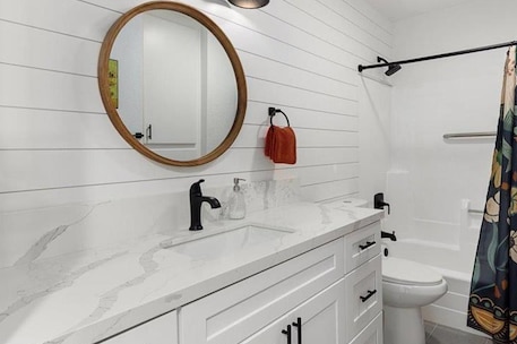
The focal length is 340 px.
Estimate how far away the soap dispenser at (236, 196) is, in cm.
163.1
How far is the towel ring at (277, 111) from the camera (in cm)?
193.5
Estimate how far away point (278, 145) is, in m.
1.844
